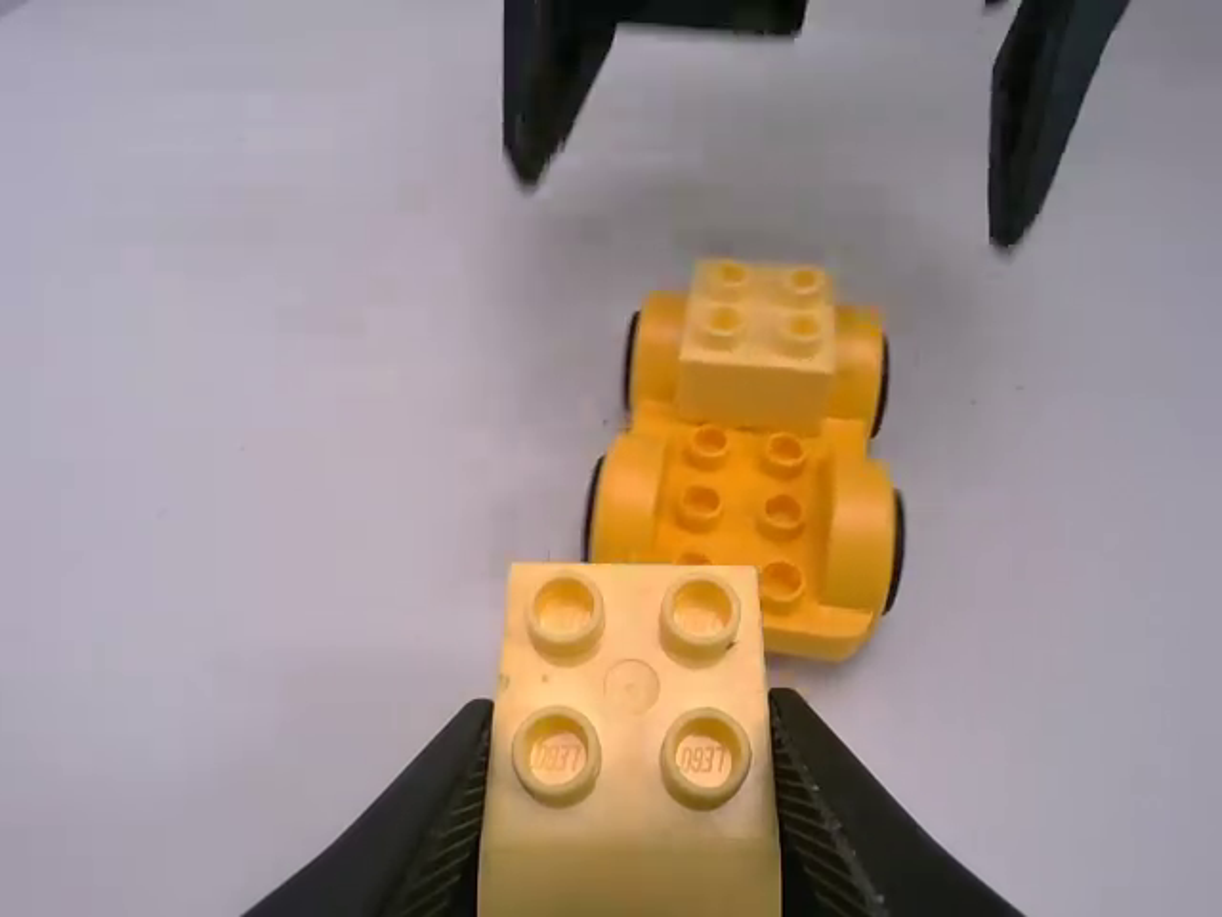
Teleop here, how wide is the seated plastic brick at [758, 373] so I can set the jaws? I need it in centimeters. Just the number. 3.2
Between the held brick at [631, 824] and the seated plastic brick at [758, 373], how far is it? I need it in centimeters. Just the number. 9.6
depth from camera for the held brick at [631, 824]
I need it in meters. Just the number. 0.079
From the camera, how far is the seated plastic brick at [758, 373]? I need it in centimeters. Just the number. 15.2
